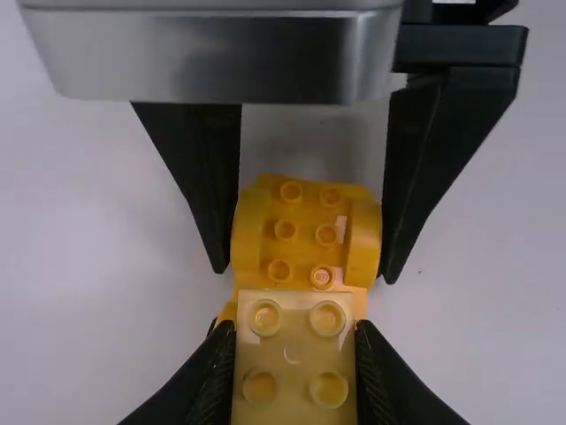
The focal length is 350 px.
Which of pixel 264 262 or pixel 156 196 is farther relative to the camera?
pixel 156 196

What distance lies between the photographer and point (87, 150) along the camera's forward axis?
175 millimetres

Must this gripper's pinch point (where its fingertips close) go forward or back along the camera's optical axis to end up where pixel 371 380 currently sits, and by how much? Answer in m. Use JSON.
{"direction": "back", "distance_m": 0.023}

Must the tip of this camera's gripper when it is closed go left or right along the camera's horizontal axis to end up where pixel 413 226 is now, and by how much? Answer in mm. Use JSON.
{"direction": "right", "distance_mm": 40}

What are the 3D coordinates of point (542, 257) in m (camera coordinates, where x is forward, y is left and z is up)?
(0.153, -0.113, -0.018)

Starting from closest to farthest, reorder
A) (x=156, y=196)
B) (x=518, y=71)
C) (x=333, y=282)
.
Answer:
1. (x=518, y=71)
2. (x=333, y=282)
3. (x=156, y=196)

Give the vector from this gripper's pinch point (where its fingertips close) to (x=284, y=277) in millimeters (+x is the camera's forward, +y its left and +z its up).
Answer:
(23, 3, 14)

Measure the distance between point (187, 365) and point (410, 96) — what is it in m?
0.095

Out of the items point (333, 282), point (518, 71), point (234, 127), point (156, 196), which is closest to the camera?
point (518, 71)

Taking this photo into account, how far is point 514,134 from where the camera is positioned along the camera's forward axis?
0.172 metres

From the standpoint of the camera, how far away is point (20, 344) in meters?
0.146

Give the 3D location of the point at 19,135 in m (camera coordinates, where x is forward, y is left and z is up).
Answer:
(0.179, 0.142, 0.042)

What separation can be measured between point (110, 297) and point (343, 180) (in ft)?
0.391

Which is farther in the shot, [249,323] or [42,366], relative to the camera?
[42,366]

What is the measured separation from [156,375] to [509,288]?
0.510 ft

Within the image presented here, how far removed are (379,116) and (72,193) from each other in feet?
0.518

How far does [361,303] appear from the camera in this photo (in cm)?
11.3

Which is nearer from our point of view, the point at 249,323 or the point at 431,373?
the point at 249,323

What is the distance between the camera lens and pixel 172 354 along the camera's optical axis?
0.472 ft

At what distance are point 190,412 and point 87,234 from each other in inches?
5.28

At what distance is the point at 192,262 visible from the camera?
0.156 meters

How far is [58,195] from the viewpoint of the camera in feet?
0.550

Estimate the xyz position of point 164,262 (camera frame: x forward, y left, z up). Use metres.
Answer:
(0.156, 0.057, -0.021)

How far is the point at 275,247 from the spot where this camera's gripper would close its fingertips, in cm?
3.6

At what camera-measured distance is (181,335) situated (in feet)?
0.480

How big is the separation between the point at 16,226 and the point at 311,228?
5.68 inches

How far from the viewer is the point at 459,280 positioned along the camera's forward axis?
0.495ft
